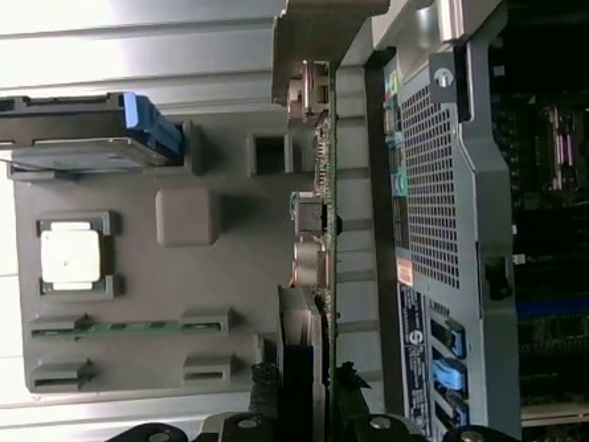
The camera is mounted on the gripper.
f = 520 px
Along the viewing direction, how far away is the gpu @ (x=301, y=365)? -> 0.135 metres
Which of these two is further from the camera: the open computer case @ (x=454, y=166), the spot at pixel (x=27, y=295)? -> the spot at pixel (x=27, y=295)
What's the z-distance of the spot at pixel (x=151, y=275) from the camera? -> 0.397 metres
